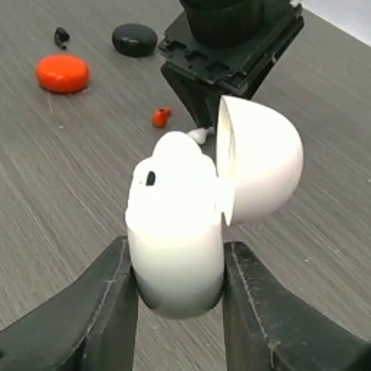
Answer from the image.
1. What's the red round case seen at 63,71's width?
I'd say 4.9cm.
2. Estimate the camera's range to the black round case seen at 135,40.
58.8cm.
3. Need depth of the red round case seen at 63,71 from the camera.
51.6cm.
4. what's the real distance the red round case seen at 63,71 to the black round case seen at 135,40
Roughly 10.4cm in a straight line.
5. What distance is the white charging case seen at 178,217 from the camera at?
I'd estimate 11.5cm.
